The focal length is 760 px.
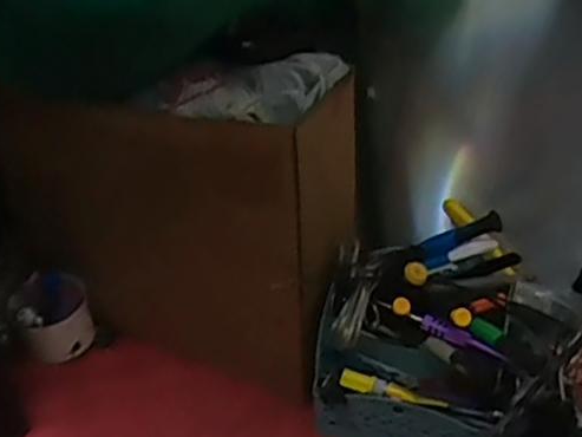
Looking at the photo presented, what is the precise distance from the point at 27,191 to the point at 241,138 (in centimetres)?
22.0

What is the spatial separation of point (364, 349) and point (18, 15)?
340 millimetres

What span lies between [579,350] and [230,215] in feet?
0.850

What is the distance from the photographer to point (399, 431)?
57.0 centimetres

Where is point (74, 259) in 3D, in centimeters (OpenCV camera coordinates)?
(-18.2, 3.4, 63.9)

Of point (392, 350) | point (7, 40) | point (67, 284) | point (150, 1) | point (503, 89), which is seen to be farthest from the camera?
point (503, 89)

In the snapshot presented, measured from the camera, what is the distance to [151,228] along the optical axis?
0.584 m

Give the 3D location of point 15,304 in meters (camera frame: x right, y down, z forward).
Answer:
(-0.240, 0.075, 0.664)

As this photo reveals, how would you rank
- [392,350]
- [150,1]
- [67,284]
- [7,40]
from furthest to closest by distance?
[67,284] > [392,350] > [7,40] > [150,1]

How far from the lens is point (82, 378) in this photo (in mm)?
649

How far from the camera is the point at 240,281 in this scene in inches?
22.30

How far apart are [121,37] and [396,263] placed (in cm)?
25.8

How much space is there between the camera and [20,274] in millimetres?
656

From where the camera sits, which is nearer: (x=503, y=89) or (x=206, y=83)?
(x=206, y=83)

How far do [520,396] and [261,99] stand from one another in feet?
0.886

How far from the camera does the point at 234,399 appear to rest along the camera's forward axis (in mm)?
622

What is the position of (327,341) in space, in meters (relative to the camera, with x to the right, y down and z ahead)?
(0.028, 0.094, 0.578)

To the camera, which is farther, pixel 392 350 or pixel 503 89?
pixel 503 89

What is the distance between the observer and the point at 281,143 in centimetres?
48.5

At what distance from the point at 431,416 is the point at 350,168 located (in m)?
0.194

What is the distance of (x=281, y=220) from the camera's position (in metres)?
0.516

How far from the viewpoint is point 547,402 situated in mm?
524

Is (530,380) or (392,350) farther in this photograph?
(392,350)
